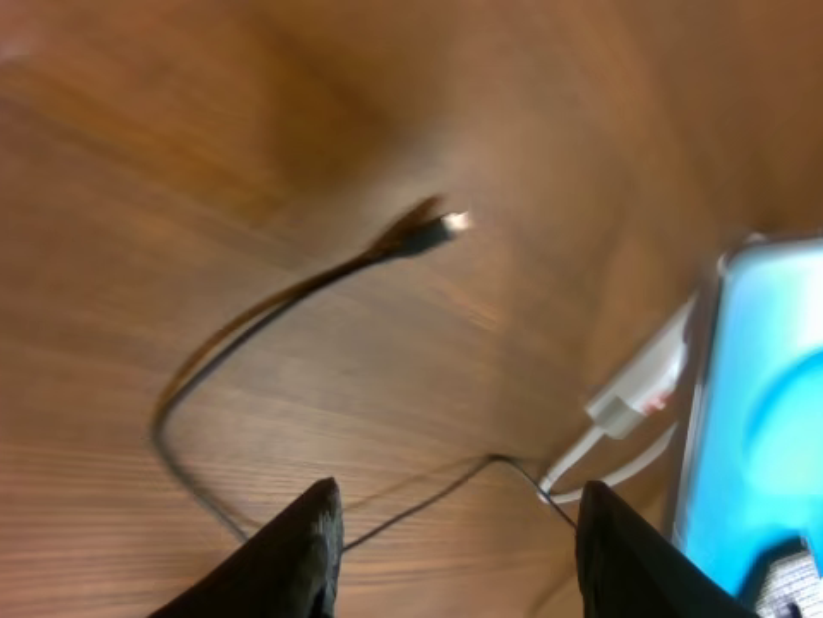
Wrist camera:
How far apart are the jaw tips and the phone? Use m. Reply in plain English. Estimated at 0.096 m.
